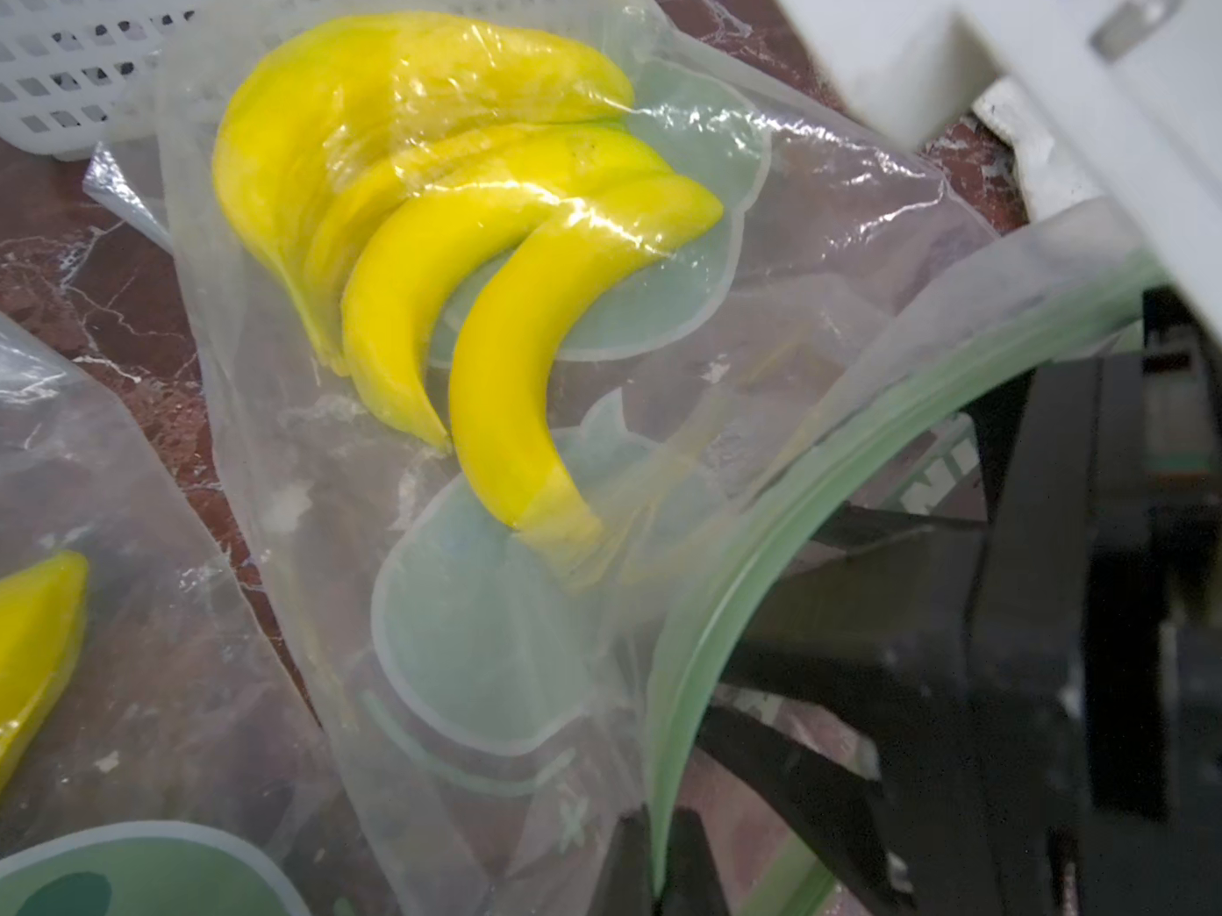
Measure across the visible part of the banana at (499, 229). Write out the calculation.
Actual span: about 12.5 cm
Edge pixels: (363, 401), (580, 127)
Span in the image = sqrt((580 - 363)^2 + (401 - 127)^2) = 350 px
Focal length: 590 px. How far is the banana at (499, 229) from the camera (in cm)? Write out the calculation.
Distance = focal length * actual span / span in the image = 590 * 12.5 / 350 = 21.1 cm
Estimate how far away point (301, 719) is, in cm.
16.7
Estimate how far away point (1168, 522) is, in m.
0.061
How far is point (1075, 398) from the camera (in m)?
0.083
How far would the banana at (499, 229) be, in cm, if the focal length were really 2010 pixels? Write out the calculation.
Distance = focal length * actual span / span in the image = 2010 * 12.5 / 350 = 71.8 cm
